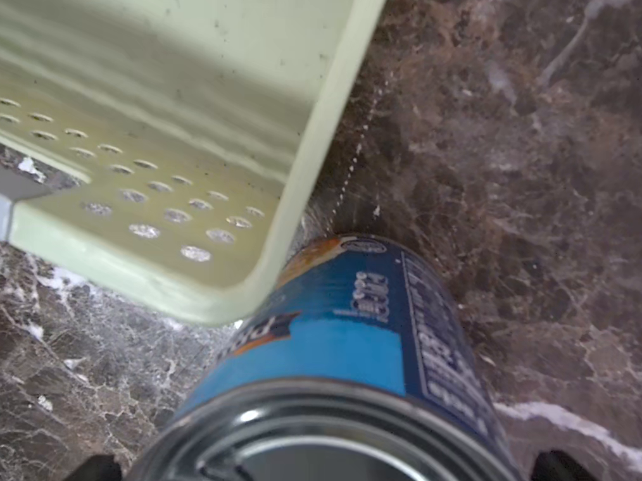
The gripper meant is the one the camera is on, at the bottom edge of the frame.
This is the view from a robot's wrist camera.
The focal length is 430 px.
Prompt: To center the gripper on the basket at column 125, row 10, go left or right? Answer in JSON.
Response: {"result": "left"}

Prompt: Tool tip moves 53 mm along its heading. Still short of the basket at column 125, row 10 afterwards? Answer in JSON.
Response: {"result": true}

